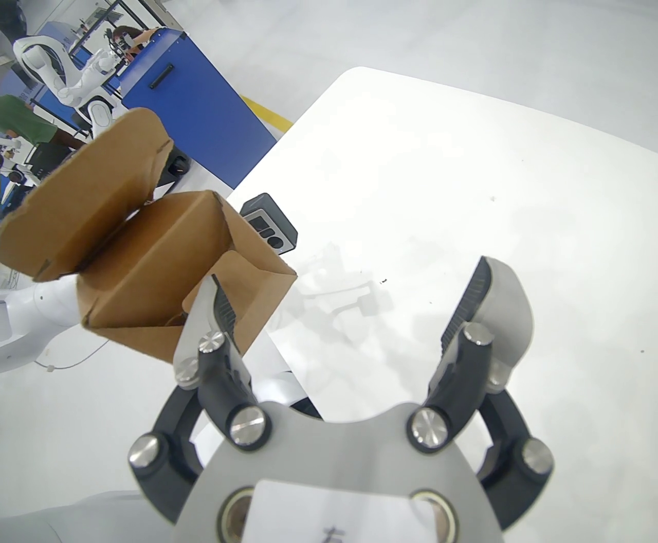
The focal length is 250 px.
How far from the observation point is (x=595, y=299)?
0.943 feet

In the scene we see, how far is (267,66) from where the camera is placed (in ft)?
7.843

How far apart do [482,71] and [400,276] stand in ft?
5.352

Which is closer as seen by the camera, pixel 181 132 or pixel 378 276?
pixel 378 276

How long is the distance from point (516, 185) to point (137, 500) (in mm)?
773

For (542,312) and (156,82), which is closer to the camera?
(542,312)

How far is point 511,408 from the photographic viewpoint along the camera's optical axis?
0.075 metres

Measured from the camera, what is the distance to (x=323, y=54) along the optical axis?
207.9 centimetres

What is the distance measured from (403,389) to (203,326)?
0.315 metres

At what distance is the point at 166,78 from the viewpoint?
98.0cm

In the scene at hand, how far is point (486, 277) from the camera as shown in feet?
0.293

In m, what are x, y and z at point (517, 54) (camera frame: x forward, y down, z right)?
(1.320, -1.142, 0.987)

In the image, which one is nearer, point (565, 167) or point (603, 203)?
point (603, 203)

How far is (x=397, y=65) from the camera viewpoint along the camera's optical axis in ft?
5.438

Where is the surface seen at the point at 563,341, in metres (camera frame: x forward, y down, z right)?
(0.285, 0.099, 0.264)

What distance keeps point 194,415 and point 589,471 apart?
38.7cm

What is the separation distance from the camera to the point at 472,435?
28.4cm
